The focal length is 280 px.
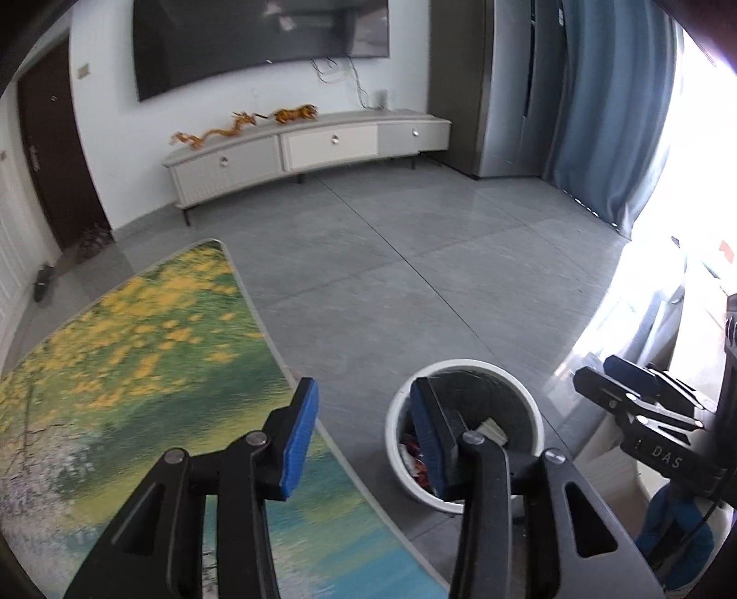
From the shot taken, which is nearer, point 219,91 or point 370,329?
point 370,329

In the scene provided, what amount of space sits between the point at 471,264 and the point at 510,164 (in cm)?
127.9

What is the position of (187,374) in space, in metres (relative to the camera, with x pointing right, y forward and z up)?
(-0.151, 0.203, -0.054)

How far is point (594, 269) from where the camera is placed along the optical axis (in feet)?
3.500

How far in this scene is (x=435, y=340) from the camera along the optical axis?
799 mm

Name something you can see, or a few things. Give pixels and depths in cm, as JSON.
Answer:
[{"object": "flower-printed tabletop", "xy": [137, 369], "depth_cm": 20.3}]

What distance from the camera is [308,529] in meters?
0.129

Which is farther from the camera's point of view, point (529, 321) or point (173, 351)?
point (529, 321)

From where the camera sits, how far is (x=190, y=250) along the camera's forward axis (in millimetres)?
334

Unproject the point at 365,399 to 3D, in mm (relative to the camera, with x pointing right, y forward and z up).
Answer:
(1, 676, -217)

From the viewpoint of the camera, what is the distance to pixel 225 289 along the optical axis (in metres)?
0.273

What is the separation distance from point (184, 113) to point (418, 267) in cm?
156.2

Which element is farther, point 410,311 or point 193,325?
point 410,311

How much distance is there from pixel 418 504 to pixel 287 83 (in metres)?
2.018

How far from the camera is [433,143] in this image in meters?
1.690

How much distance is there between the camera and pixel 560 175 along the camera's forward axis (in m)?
1.705

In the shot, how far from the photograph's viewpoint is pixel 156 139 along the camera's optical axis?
1.080 m

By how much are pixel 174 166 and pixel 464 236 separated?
1493mm
